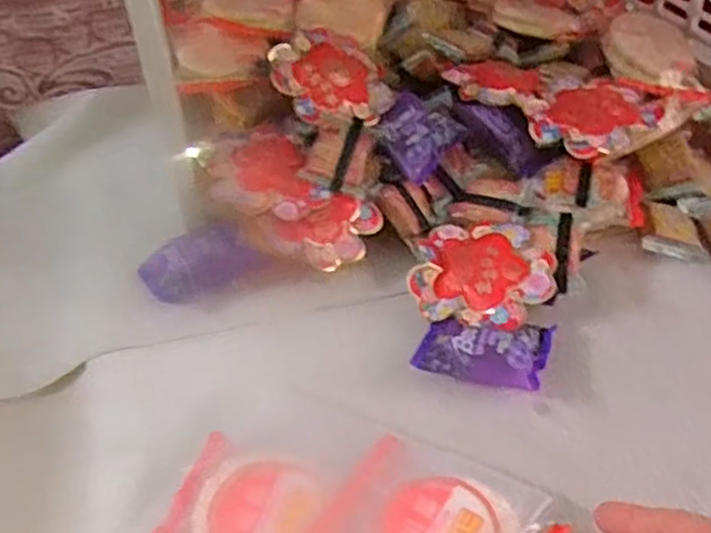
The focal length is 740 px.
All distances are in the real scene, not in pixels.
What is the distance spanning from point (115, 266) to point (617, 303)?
0.370 m

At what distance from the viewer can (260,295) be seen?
1.727 feet

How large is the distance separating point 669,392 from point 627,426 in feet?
0.132

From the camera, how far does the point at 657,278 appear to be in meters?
0.530

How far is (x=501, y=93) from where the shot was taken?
22.32 inches

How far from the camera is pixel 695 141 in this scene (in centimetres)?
59.3

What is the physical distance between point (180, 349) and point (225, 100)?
0.218m

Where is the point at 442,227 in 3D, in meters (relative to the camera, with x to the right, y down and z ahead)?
(0.064, -0.028, 0.542)

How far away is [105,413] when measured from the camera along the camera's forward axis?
467 mm

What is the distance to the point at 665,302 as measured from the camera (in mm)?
513

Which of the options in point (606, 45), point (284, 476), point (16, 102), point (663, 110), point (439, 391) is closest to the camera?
point (284, 476)

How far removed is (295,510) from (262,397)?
8.6 centimetres

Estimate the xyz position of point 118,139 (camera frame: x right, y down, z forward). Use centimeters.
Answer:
(-21.9, -11.8, 68.6)

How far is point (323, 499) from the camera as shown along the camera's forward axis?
0.390m

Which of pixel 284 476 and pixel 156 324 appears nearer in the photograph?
pixel 284 476

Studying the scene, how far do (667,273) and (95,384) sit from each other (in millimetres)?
405

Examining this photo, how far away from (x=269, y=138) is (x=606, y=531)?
0.361 metres

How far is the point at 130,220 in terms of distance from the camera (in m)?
0.604

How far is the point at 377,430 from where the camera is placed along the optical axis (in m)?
0.428

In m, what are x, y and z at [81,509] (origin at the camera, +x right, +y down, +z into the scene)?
(-0.156, 0.138, 0.422)

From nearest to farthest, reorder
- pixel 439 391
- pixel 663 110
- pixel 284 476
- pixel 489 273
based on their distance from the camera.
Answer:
pixel 284 476
pixel 439 391
pixel 489 273
pixel 663 110

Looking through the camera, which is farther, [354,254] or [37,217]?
[37,217]

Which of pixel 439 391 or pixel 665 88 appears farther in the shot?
pixel 665 88
